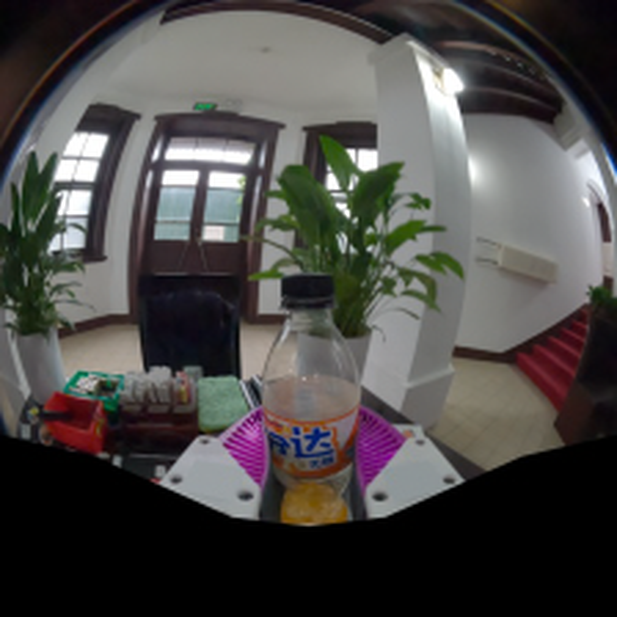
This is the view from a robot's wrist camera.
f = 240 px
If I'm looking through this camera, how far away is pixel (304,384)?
Depth: 9.8 cm.
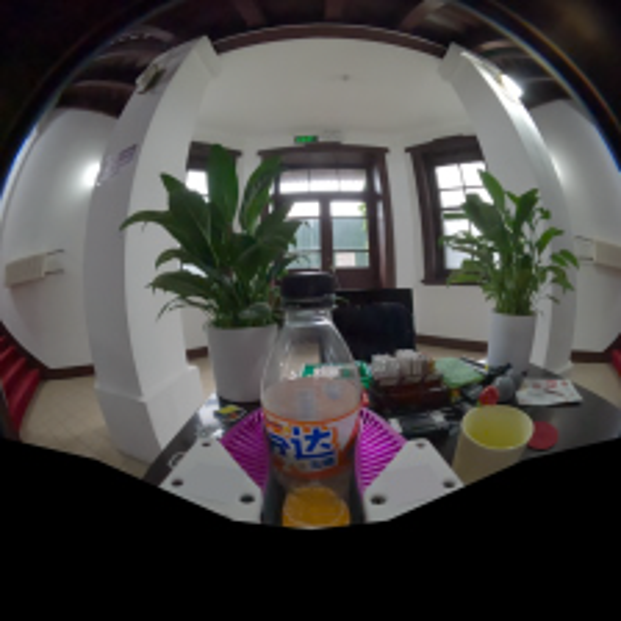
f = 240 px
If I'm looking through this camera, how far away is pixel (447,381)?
Depth: 42.0 cm.
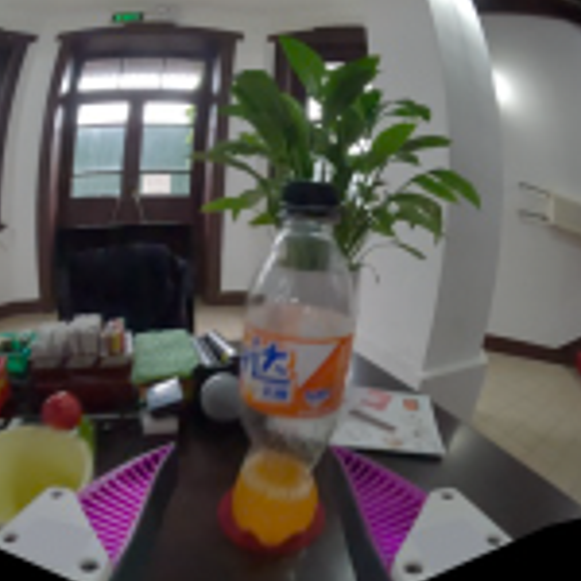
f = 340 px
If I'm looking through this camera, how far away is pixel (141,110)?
Depth: 298.0 cm.
